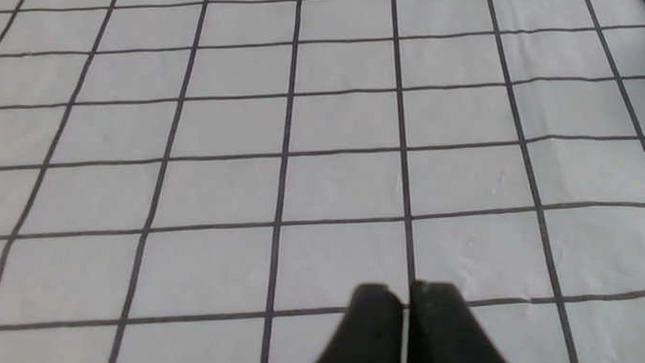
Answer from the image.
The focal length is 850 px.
Compare the depth of point column 170, row 295 and point column 130, row 86; which is closer to the camera? -> point column 170, row 295
What's the length of the vector from point column 338, row 211 to point column 170, row 295 (inches)? Just the number. -> 2.7
What's the difference between how far point column 118, row 27 is and how far point column 194, row 178 is from the camera (inches)? Just the number. -> 3.1
What's the distance from my viewpoint to point column 338, row 211 (inches)? Just the number. -> 12.7
distance from point column 130, row 86 to point column 194, row 178 (inches)? Just the number. -> 2.8
Let me know the depth of point column 3, row 101. (in inches) Just the number. -> 14.9
